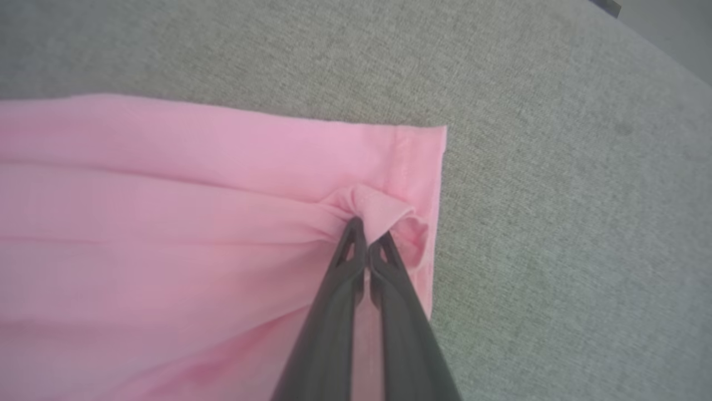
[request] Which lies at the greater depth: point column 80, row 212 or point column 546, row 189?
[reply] Of point column 80, row 212 and point column 546, row 189, the one farther from the camera is point column 546, row 189.
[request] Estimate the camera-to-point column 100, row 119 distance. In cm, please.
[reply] The depth of point column 100, row 119 is 9.7cm.
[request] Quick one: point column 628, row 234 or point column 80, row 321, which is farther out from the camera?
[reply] Comparing point column 628, row 234 and point column 80, row 321, the more distant object is point column 628, row 234.
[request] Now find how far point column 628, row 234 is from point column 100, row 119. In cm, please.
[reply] The real-world distance between point column 100, row 119 and point column 628, row 234 is approximately 22.3cm.
